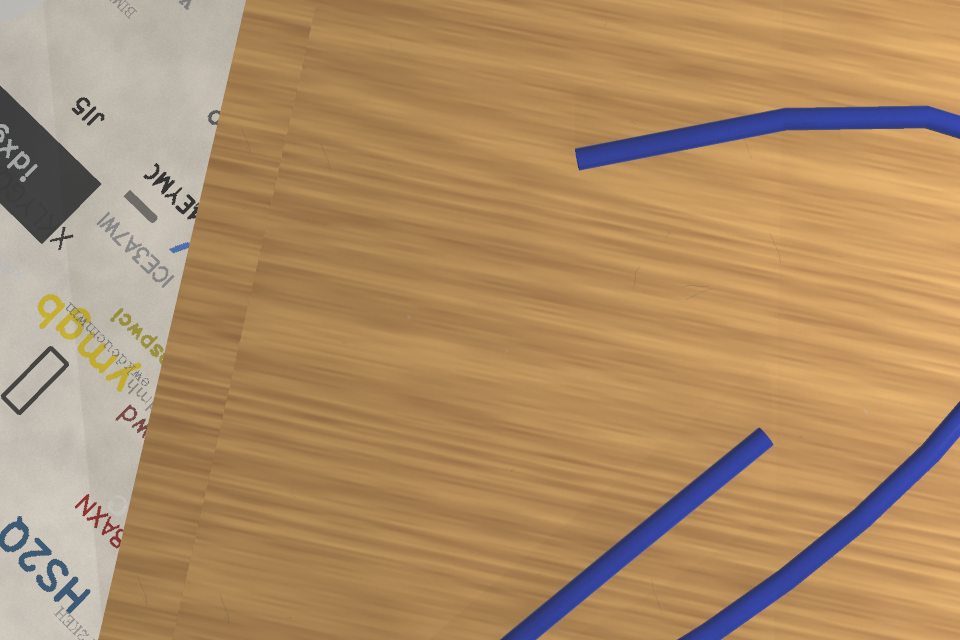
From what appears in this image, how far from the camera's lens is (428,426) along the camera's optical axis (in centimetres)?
37.9

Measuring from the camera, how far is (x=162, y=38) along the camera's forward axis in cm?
91.0

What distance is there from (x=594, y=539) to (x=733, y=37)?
11.6 cm

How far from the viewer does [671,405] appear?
0.378 meters

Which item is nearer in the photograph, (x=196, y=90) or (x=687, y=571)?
(x=687, y=571)

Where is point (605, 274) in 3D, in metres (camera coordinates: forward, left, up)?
(0.381, -0.028, 0.010)

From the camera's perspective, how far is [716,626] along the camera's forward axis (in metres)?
0.367

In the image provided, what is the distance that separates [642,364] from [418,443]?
0.052 m

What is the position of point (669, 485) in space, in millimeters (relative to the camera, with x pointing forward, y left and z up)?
(376, -41, -36)

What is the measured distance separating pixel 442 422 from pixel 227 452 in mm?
48

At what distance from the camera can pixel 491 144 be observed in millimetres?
386

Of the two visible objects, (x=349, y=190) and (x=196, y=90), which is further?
(x=196, y=90)

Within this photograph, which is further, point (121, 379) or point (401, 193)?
point (121, 379)

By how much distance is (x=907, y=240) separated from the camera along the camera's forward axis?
380mm

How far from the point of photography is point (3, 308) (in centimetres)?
89.6

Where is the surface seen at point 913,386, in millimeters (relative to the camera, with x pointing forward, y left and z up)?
(376, -95, -15)

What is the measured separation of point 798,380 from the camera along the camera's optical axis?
37.7 cm

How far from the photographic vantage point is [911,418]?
37.6cm

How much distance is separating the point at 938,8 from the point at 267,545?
0.191 m

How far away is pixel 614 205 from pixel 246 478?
0.101 meters

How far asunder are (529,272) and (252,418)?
0.069m
